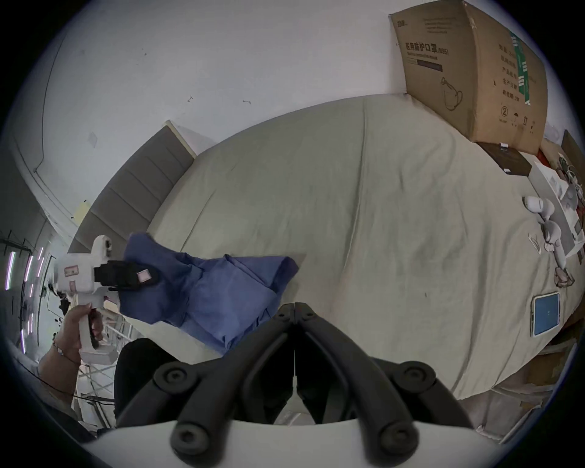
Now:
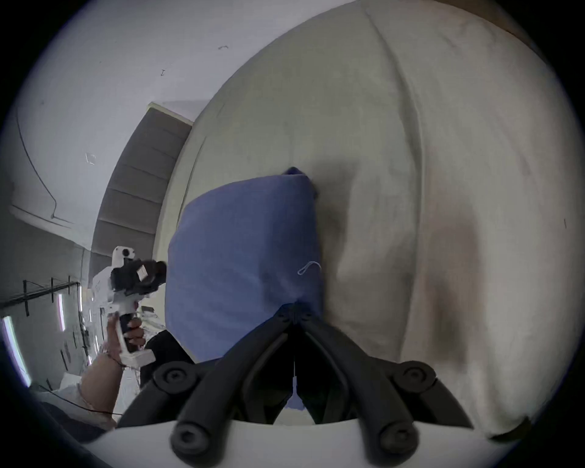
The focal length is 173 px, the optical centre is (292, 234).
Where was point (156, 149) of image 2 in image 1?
[159, 168]
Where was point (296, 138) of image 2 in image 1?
[293, 234]
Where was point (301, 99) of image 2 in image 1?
[300, 207]
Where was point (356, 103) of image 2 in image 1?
[328, 225]
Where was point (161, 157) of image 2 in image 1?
[161, 178]
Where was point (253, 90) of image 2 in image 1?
[265, 170]
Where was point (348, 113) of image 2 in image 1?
[322, 230]
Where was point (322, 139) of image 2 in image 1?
[306, 241]
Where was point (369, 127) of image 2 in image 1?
[329, 242]
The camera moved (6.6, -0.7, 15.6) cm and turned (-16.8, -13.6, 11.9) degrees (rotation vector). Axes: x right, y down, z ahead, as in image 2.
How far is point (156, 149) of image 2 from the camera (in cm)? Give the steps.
Match in image 1: (159, 168)
Lens distortion: too large to triangulate
Depth by eye ≈ 73.6 cm
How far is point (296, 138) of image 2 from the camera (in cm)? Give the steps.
Match in image 1: (293, 234)
Lens distortion: too large to triangulate
Depth by eye ≈ 15.8 cm
